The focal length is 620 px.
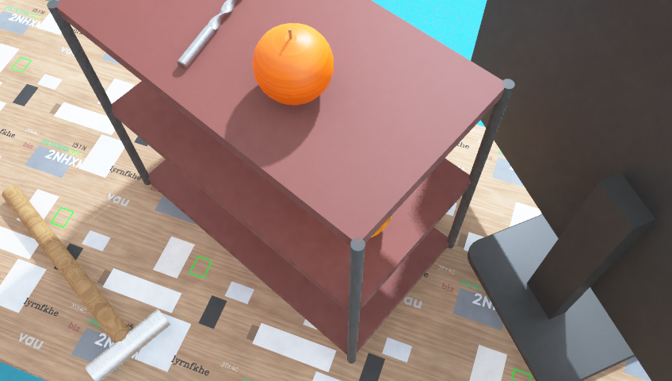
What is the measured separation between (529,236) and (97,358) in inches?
23.42

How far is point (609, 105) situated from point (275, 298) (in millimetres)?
480

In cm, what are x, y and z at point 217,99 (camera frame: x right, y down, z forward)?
(-10.7, -8.2, 56.3)

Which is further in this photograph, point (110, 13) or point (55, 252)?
point (55, 252)

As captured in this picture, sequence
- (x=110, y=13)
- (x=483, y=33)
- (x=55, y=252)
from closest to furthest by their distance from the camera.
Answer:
(x=110, y=13) → (x=483, y=33) → (x=55, y=252)

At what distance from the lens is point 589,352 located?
0.790 m

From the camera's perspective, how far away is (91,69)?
0.706m

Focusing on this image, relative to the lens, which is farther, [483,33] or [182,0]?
[483,33]

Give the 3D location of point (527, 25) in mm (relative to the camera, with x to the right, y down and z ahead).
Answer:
(207, -179, 672)

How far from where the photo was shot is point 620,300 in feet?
2.253

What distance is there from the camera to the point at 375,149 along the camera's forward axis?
53.5 cm

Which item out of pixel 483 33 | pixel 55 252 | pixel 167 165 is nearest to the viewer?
pixel 483 33

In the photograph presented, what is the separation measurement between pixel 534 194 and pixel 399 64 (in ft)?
1.009

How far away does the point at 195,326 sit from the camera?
820 millimetres

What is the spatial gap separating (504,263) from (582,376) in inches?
6.72

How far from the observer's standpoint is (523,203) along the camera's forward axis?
907 mm

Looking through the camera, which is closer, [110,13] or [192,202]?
[110,13]

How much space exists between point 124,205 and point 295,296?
0.966 ft

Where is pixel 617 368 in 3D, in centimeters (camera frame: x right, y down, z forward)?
(35.8, 22.6, 78.9)

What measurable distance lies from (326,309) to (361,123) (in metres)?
0.344

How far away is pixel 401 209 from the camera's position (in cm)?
69.6

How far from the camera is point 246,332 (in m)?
0.816

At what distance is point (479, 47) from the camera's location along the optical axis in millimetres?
789
